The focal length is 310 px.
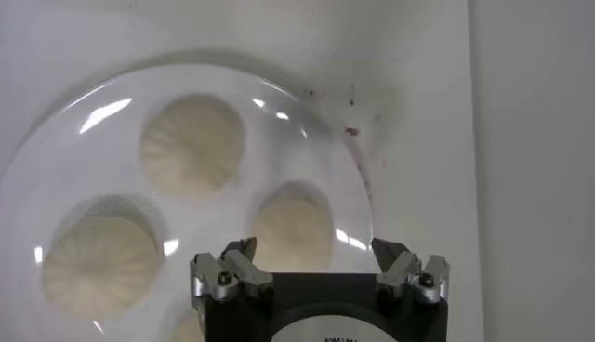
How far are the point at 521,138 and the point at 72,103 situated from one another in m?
0.441

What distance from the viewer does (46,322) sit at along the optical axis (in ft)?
0.811

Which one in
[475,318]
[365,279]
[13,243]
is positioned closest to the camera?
[365,279]

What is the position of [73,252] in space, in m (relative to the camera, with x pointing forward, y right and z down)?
(0.233, -0.176, 0.062)

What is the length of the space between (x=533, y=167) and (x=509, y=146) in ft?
0.121

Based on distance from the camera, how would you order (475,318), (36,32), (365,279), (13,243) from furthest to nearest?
1. (475,318)
2. (36,32)
3. (13,243)
4. (365,279)

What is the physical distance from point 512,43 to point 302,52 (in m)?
0.239

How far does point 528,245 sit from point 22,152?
1.646 feet

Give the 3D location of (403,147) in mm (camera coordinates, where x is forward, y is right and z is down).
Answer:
(328, 111, -27)

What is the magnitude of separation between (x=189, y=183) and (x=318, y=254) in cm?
14.1

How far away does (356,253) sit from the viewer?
306 millimetres

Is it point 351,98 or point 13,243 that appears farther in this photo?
point 351,98

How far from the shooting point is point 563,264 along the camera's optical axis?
0.359 metres

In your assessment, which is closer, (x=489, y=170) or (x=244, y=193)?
(x=244, y=193)

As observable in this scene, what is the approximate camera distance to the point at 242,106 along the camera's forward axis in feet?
0.912

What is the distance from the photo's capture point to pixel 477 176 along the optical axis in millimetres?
346

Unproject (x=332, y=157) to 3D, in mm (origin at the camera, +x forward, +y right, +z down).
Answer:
(294, 30, -14)

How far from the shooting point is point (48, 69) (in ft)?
0.852

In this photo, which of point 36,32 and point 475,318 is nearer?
point 36,32

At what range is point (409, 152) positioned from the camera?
330 mm

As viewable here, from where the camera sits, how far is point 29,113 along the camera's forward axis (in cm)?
25.6

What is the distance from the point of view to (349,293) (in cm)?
15.0

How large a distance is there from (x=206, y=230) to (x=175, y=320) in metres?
0.084
